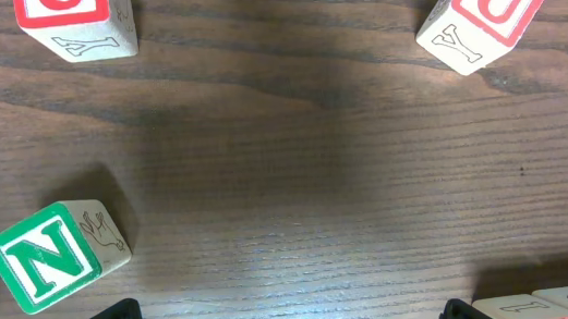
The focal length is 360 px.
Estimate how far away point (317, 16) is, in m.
0.156
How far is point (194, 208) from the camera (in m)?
0.152
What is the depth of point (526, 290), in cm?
16.6
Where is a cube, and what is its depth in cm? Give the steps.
Position in the image: (473, 27)
Edge pixels: (417, 37), (520, 37)
Size in pixels = 520 - 417 = 103 px
Actual size ≈ 3.9 cm
Distance from the camera = focal length · actual size / size in pixels = 360 · 3.9 / 103 = 13.6 cm
